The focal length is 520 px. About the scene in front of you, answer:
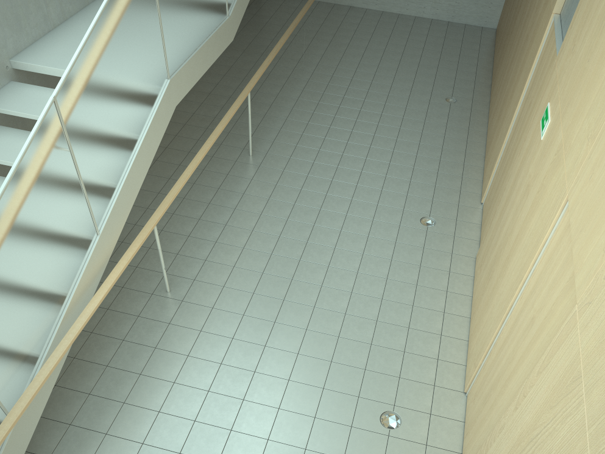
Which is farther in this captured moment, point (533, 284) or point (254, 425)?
point (254, 425)

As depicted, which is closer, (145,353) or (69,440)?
(69,440)

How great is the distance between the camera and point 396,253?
19.7ft

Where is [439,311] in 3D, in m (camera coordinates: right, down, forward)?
(1.41, 0.84, 5.29)

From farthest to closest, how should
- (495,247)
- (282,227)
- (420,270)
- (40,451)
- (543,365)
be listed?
(282,227) > (420,270) > (495,247) > (40,451) > (543,365)

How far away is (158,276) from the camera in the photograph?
5491 millimetres

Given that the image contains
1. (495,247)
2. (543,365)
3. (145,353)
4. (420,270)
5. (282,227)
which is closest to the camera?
(543,365)

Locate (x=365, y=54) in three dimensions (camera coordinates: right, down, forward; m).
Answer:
(1.09, -2.82, 10.18)

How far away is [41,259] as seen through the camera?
3521 millimetres

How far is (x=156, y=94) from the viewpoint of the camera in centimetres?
489

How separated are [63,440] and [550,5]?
6029mm

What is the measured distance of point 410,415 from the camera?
4246 mm

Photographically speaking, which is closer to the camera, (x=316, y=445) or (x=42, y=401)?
(x=42, y=401)

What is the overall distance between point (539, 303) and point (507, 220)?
1.75 meters

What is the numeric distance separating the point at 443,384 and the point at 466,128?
4.82m

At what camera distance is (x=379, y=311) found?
5239mm

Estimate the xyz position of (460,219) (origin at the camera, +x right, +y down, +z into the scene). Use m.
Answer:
(1.92, -0.08, 6.56)

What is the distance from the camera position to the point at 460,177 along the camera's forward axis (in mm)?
7283

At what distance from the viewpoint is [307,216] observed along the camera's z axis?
6.44 m

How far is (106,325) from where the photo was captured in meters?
4.91

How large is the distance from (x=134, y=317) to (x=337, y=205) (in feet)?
9.34

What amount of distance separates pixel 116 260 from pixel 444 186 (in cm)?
416

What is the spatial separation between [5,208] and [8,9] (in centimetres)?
290
